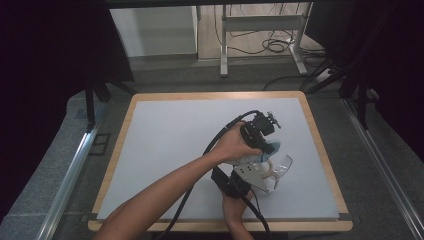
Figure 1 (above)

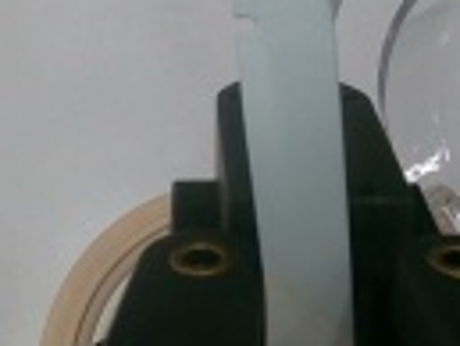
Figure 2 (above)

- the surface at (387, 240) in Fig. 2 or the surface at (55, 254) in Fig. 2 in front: The surface at (387, 240) in Fig. 2
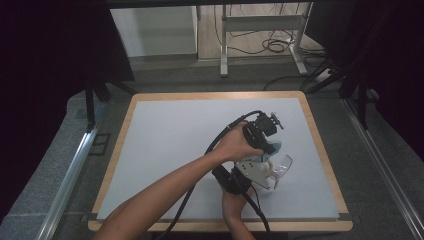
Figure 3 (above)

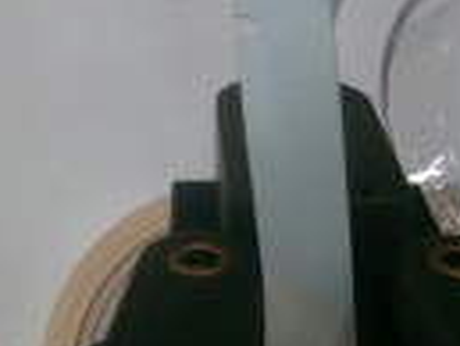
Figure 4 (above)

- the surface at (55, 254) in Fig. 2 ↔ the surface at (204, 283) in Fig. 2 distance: 18.0 centimeters
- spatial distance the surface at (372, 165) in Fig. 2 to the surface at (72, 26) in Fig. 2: 19.2 centimeters
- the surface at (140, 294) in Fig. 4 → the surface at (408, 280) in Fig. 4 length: 2.6 centimeters
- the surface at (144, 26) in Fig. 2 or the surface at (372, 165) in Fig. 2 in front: The surface at (372, 165) in Fig. 2
